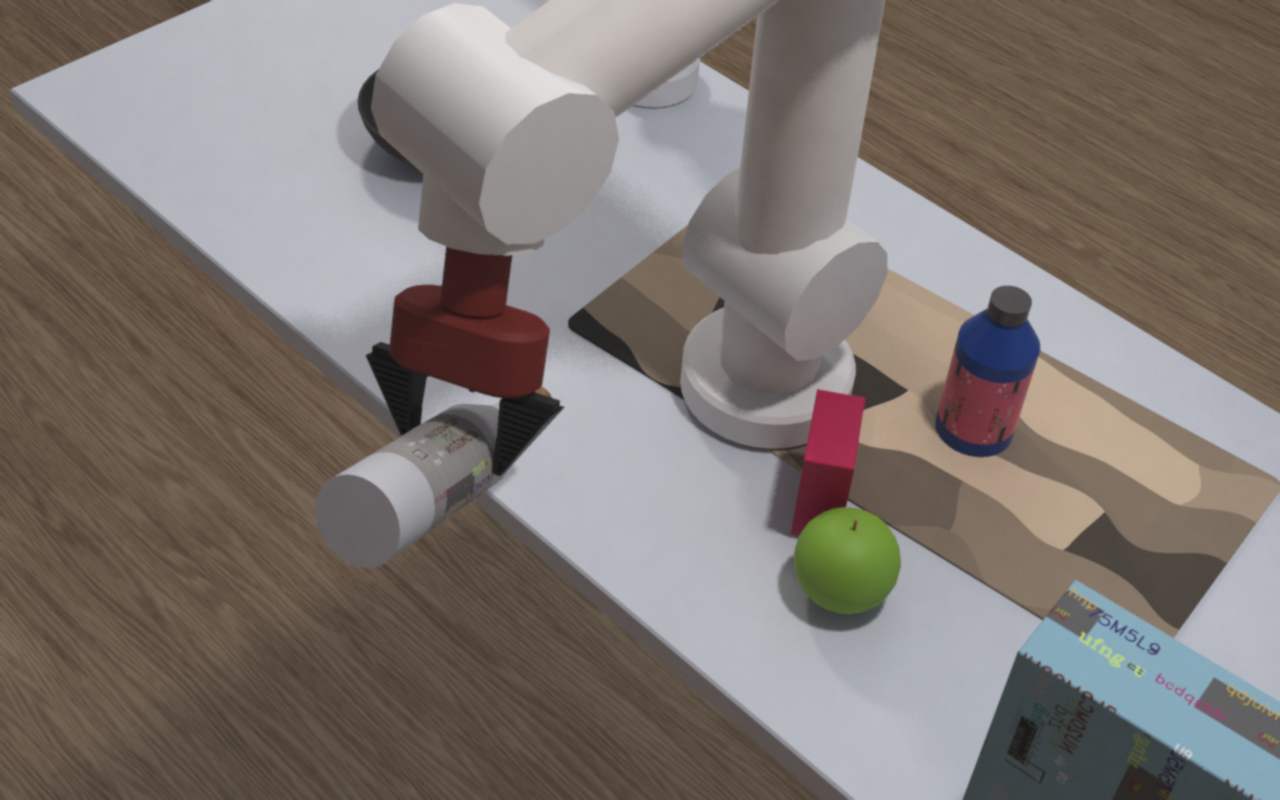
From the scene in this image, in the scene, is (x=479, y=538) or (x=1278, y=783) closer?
(x=1278, y=783)

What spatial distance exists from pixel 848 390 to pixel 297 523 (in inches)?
45.69

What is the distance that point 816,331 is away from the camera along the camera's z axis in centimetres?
118.4

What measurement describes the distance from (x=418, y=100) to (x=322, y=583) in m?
1.302

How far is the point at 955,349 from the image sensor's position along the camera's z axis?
4.018 feet

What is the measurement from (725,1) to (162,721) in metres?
1.375

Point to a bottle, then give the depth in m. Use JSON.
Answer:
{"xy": [989, 376], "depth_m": 1.202}

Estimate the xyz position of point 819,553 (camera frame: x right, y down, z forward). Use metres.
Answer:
(0.123, 0.105, 1.121)

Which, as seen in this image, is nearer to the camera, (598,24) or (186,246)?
(598,24)

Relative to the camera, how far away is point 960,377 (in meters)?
1.222

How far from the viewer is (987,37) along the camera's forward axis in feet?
10.193

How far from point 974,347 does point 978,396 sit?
41mm

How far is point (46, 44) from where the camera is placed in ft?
9.675

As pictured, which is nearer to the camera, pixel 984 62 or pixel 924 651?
pixel 924 651

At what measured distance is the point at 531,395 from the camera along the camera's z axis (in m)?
1.038

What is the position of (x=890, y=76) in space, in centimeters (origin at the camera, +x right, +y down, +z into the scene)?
(45.9, -59.3, 300.5)

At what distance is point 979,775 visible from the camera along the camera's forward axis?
0.966 meters

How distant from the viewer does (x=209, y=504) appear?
2240mm
